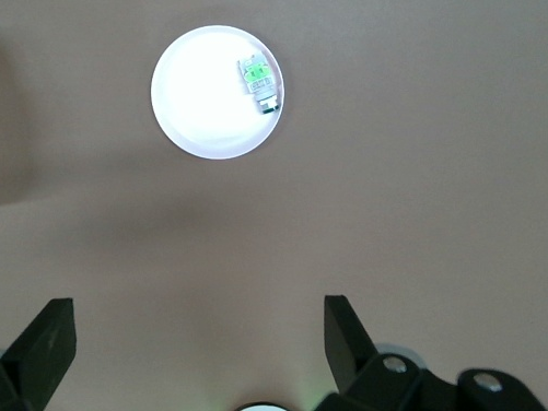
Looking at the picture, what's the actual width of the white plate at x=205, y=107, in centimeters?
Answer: 18.4 cm
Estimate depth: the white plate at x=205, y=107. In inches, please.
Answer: 23.7 in
